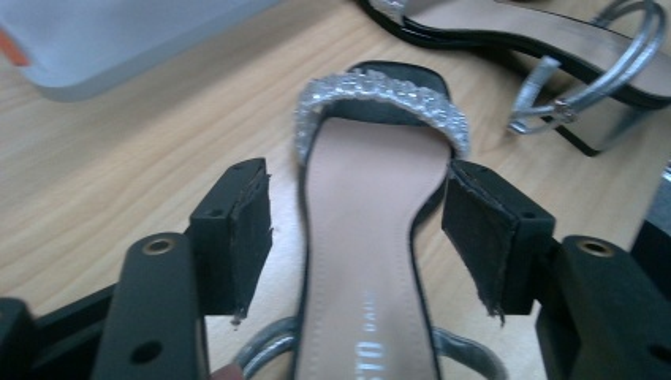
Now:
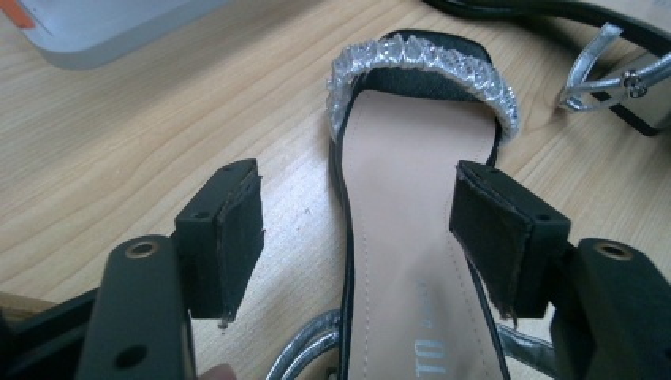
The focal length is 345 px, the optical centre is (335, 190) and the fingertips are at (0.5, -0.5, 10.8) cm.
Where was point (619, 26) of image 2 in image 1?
[557, 58]
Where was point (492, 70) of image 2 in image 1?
[445, 99]
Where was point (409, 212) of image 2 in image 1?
[364, 229]
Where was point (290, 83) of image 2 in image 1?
[264, 111]
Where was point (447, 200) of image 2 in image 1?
[402, 216]
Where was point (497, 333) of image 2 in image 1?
[433, 335]
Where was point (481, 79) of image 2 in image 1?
[432, 108]
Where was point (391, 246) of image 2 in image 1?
[345, 259]
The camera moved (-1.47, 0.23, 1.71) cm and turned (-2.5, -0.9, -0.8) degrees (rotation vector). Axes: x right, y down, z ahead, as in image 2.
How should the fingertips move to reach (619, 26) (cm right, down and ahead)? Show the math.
Same point in image 1: (557, 58)
Lens distortion: small
With the camera's turn undone = (557, 58) rotated by (2.5, 0.9, 0.8) degrees = (571, 42)
Shift in x = 571 - 619 = -48 px
Pixels from centre = 571 - 335 = 236 px
Depth = (focal length * move right - pixels from centre * move ahead) / shift = (345 * (-1.47) - 236 * 1.71) / (-48) = (-507.15 - 403.56) / (-48) = -910.71 / (-48) = 19.0 cm
Right of the camera: about 15.8 cm
Down from the camera: about -9.1 cm
Offset = (right, down, depth) - fingertips = (15.8, -9.1, 19.0) - (0.5, -0.5, 10.8) = (15.3, -8.6, 8.2) cm
Would closing now pinch that exact spot? no
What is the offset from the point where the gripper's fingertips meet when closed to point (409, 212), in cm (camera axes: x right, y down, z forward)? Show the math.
Same point in image 1: (364, 229)
Lens distortion: small
With the camera's turn undone = (364, 229) rotated by (2.5, 0.9, 0.8) degrees = (369, 214)
Shift in x = 369 - 409 = -40 px
Pixels from centre = 369 - 335 = 34 px
Depth = (focal length * move right - pixels from centre * move ahead) / shift = (345 * (-1.47) - 34 * 1.71) / (-40) = (-507.15 - 58.14) / (-40) = -565.29 / (-40) = 14.1 cm
Right of the camera = (x - centre x) * depth / focal length = (409 - 335) * 14.1 / 345 = 3.0 cm
Down from the camera = (y - centre y) * depth / focal length = (212 - 190) * 14.1 / 345 = 0.9 cm
Offset = (right, down, depth) - fingertips = (3.0, 0.9, 14.1) - (0.5, -0.5, 10.8) = (2.5, 1.4, 3.3) cm
Would closing now pinch that exact spot? no
